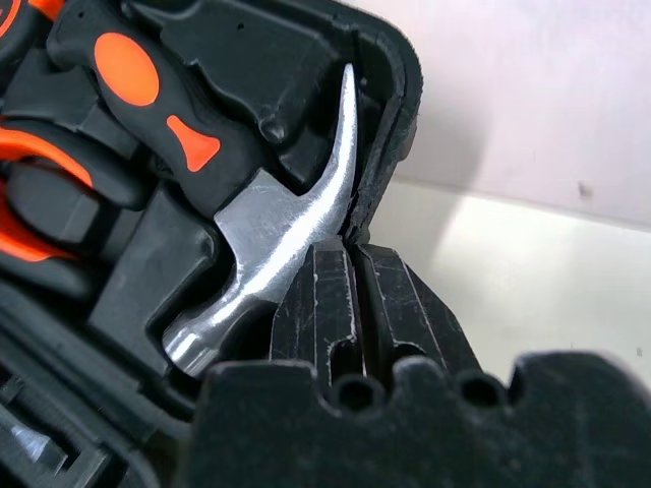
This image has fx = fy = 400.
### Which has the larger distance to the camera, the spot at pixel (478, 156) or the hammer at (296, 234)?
the spot at pixel (478, 156)

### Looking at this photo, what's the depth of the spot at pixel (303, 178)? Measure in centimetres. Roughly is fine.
Approximately 13 cm.

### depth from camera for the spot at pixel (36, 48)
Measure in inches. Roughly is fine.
The camera is 6 in from the spot at pixel (36, 48).

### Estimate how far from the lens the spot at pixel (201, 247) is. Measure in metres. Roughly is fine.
Roughly 0.13 m.

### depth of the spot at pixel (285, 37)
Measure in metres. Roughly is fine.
0.13 m, roughly.

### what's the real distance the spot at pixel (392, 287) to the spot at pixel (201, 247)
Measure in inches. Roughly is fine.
Roughly 3 in in a straight line.

